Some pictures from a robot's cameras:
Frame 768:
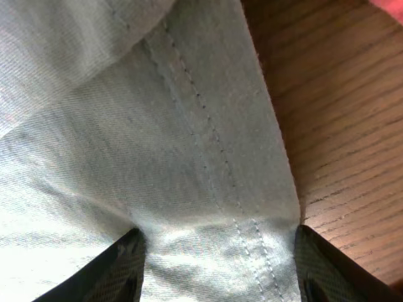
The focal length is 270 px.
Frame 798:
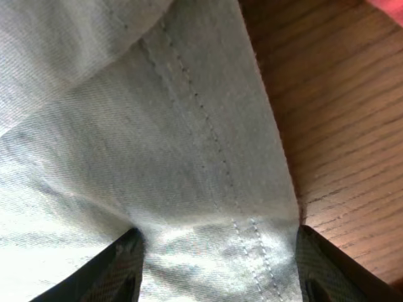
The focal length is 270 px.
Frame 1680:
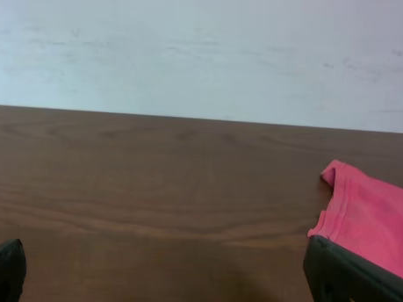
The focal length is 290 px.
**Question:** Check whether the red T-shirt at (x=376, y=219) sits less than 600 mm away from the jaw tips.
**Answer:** yes

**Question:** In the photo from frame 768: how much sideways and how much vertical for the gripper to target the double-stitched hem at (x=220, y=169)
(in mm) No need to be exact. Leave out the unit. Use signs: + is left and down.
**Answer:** -1, -32

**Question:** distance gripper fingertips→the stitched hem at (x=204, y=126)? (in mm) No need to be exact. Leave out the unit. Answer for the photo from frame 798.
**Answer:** 46

